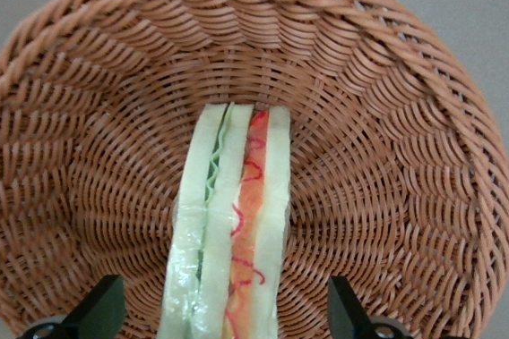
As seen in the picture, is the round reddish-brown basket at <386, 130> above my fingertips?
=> yes
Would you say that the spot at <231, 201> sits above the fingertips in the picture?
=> yes
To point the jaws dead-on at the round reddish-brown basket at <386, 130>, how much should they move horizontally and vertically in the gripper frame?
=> 3.5 inches to the right / 2.7 inches up
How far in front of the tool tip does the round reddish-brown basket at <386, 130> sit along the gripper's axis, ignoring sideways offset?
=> 1.8 inches
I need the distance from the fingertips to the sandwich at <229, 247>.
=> 1.0 inches
